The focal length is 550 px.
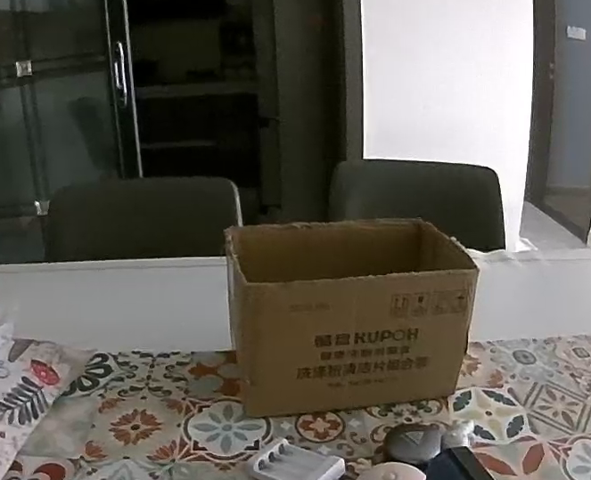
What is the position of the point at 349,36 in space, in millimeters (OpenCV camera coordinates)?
(182, -622, 1595)

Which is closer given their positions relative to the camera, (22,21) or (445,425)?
(445,425)

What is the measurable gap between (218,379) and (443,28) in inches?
56.47

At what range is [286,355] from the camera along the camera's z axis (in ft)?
1.599

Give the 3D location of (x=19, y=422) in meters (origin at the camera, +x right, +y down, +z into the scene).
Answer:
(-0.258, 0.171, 0.449)

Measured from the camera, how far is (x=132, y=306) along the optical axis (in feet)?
2.462

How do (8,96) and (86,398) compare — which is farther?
(8,96)

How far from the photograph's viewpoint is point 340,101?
68.59 inches

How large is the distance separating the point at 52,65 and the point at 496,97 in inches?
58.16

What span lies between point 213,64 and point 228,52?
0.097 metres

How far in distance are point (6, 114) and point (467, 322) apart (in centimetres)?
172.8

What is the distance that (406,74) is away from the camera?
5.449 feet

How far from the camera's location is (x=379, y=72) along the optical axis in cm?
164.9

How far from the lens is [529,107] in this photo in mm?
1732

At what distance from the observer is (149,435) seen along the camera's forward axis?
0.495 metres

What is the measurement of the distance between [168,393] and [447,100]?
1.445 meters

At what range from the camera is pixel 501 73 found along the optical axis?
5.521 ft

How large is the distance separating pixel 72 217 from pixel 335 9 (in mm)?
1137

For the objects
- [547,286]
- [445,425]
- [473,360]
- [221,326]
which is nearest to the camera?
[445,425]

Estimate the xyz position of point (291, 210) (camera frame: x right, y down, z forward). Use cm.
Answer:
(-1.5, -10.8, 201.6)

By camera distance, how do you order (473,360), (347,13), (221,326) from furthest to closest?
(347,13)
(221,326)
(473,360)

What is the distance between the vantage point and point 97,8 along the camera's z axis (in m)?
1.595
